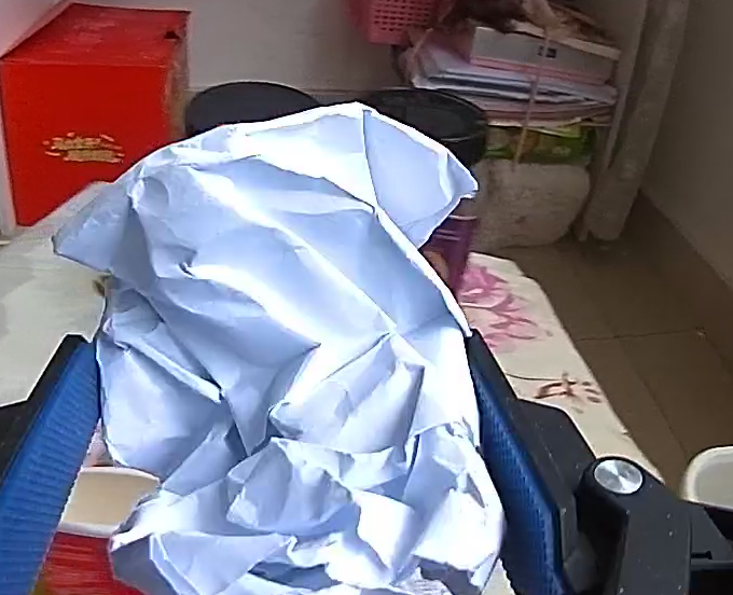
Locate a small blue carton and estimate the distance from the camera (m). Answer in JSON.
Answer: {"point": null, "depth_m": null}
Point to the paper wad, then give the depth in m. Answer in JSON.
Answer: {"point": [298, 362], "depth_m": 0.10}
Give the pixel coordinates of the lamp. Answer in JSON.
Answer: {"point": null}
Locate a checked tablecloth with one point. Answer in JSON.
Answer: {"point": null}
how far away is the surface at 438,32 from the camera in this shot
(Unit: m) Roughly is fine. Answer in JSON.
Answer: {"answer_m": 0.98}
